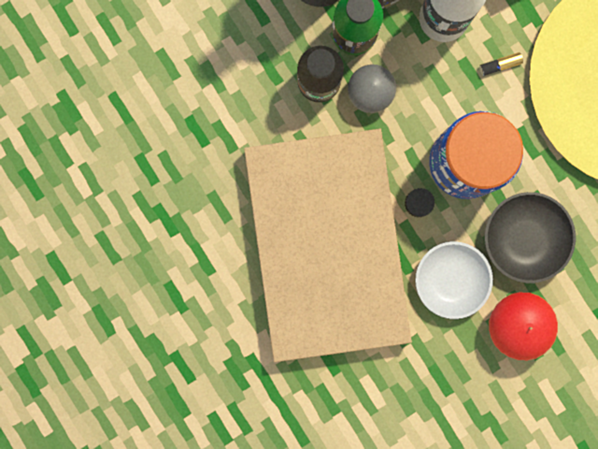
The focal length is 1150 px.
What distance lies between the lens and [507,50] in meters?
1.374

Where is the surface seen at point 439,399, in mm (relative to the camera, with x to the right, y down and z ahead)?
(166, 207, 1360)

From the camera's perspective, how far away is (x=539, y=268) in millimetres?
1354

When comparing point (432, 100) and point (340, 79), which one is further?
point (432, 100)

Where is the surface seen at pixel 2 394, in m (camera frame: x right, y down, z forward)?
(-0.351, 0.201, 1.361)

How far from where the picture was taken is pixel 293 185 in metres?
1.332

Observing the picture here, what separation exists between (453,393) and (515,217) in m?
0.221

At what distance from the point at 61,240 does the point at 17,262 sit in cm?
5.8

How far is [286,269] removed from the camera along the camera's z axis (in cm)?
132.9

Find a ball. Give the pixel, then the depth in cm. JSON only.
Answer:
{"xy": [372, 88], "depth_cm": 131.6}

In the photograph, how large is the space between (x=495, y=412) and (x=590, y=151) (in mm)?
328

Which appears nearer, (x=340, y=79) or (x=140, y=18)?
(x=340, y=79)

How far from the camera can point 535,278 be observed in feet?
4.404

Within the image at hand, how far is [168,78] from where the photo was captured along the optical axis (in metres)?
1.374

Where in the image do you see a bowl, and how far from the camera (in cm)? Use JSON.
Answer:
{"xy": [530, 237], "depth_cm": 136.2}

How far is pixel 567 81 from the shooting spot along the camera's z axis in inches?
53.80

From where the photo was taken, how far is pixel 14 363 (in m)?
1.362

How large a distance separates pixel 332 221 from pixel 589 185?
31.2cm
